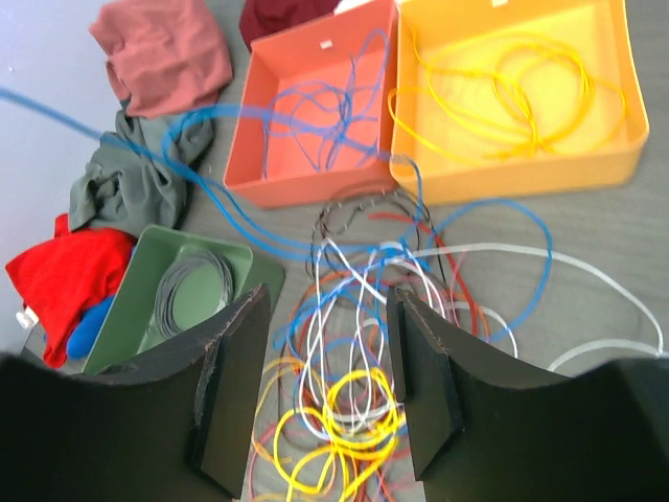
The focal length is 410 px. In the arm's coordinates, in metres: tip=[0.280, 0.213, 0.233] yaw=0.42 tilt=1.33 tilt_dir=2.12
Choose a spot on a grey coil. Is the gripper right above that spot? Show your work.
Grey coil: pixel (184, 266)
Going straight down, the gripper lands at: (461, 373)
Gap right in the image ≈ -0.315 m
Gap up in the image ≈ 0.144 m
Image right, in the arm's axes = (cos(yaw), sin(yaw)) = (cos(0.42), sin(0.42)) = (0.913, 0.408)
Image up, in the arm's axes = (-sin(yaw), cos(yaw)) = (-0.408, 0.913)
Move = gap right × image right + gap up × image up = -0.315 × (0.913, 0.408) + 0.144 × (-0.408, 0.913) = (-0.346, 0.003) m
Target = tip + move = (0.280, 0.213) + (-0.346, 0.003) = (-0.066, 0.216) m
Length of the move = √((-0.346)² + 0.003²) = 0.346 m
Lined up (within 0.02 m)? 0.346 ≥ 0.02, so no
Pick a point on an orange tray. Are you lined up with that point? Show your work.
Orange tray: pixel (315, 51)
Going straight down, the gripper lands at: (461, 373)
Gap right in the image ≈ -0.118 m
Gap up in the image ≈ 0.376 m
Image right, in the arm's axes = (cos(yaw), sin(yaw)) = (cos(0.42), sin(0.42)) = (0.913, 0.408)
Image up, in the arm's axes = (-sin(yaw), cos(yaw)) = (-0.408, 0.913)
Move = gap right × image right + gap up × image up = -0.118 × (0.913, 0.408) + 0.376 × (-0.408, 0.913) = (-0.261, 0.295) m
Target = tip + move = (0.280, 0.213) + (-0.261, 0.295) = (0.019, 0.508) m
Length of the move = √((-0.261)² + 0.295²) = 0.394 m
Lined up (within 0.02 m)? 0.394 ≥ 0.02, so no
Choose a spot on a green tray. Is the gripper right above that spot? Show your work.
Green tray: pixel (129, 334)
Going straight down, the gripper lands at: (461, 373)
Gap right in the image ≈ -0.377 m
Gap up in the image ≈ 0.063 m
Image right, in the arm's axes = (cos(yaw), sin(yaw)) = (cos(0.42), sin(0.42)) = (0.913, 0.408)
Image up, in the arm's axes = (-sin(yaw), cos(yaw)) = (-0.408, 0.913)
Move = gap right × image right + gap up × image up = -0.377 × (0.913, 0.408) + 0.063 × (-0.408, 0.913) = (-0.370, -0.096) m
Target = tip + move = (0.280, 0.213) + (-0.370, -0.096) = (-0.090, 0.117) m
Length of the move = √((-0.370)² + (-0.096)²) = 0.382 m
Lined up (within 0.02 m)? 0.382 ≥ 0.02, so no
